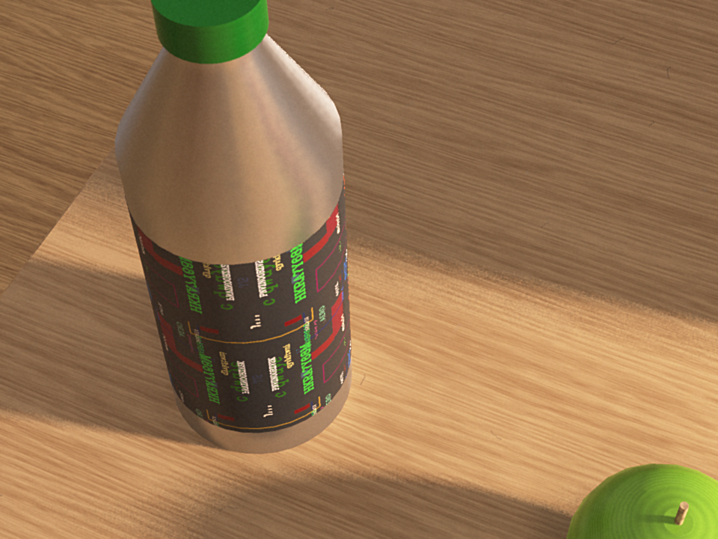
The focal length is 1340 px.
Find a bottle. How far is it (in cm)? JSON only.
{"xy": [240, 227], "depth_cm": 37.3}
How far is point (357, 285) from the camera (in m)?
0.519
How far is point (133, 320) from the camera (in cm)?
51.1
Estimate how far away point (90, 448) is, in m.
0.478
